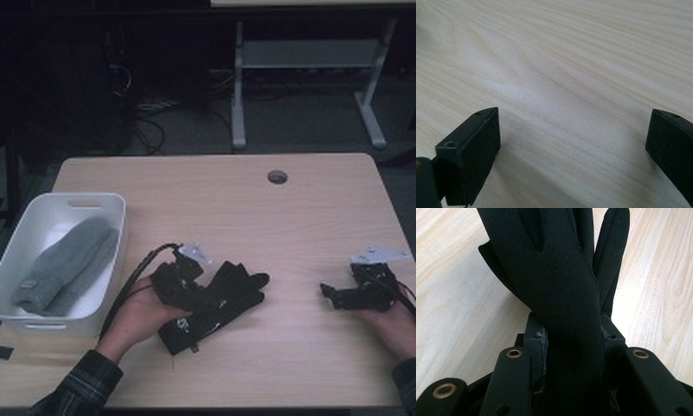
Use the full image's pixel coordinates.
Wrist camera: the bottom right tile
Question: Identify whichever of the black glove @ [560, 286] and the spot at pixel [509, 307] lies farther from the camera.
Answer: The spot at pixel [509, 307].

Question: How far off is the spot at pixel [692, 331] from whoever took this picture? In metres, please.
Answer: 0.183 m.

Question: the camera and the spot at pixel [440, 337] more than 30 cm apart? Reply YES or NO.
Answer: NO.

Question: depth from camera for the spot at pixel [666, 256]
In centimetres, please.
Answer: 20.2 cm.

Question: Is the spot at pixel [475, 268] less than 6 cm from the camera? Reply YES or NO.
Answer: NO.

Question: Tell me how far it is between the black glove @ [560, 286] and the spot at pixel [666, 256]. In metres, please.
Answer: 0.173 m.

